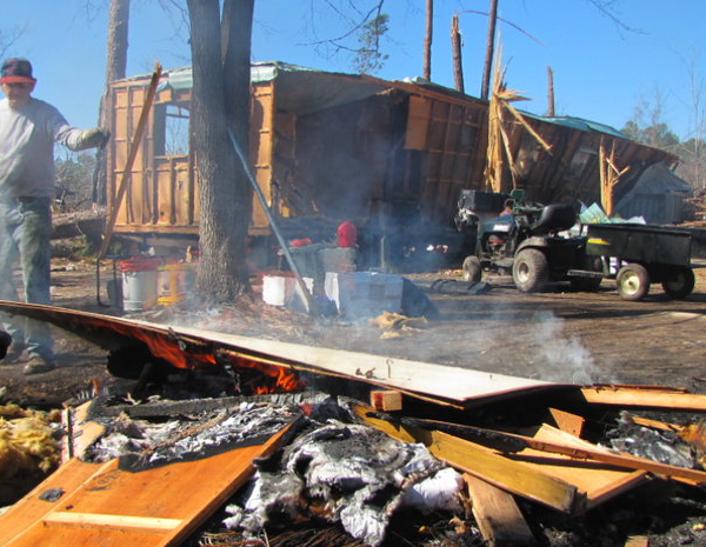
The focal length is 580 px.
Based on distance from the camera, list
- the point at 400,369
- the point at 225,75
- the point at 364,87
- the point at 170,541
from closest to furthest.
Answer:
the point at 170,541 → the point at 400,369 → the point at 225,75 → the point at 364,87

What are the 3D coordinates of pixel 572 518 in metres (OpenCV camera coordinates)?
(0.77, 0.86, 1.99)

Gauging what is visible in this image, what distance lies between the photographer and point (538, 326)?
5970 millimetres

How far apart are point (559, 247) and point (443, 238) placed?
14.5 ft

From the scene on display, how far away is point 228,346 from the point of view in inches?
118

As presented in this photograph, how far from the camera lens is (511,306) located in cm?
731

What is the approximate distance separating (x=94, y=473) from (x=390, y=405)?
1.21 metres

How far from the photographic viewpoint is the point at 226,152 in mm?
5729

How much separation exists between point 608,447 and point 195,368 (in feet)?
7.21

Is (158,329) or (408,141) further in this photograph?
(408,141)

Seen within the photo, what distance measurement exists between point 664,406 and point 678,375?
1.80 m

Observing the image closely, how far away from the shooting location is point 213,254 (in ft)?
18.8

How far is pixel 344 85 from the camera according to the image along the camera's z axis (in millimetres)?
9848

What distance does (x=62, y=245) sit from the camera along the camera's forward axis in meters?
12.4

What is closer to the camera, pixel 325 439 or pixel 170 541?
pixel 170 541

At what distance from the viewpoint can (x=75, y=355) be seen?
14.8ft

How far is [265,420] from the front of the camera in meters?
2.49

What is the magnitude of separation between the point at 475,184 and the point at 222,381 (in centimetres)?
1096

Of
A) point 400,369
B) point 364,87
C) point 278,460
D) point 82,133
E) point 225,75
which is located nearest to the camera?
point 278,460

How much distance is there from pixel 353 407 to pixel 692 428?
1510mm

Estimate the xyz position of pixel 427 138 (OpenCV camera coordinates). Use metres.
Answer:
(1.53, -2.77, 11.99)

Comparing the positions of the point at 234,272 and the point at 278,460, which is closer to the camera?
the point at 278,460

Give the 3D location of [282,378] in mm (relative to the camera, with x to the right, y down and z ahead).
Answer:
(-353, 528, 2869)
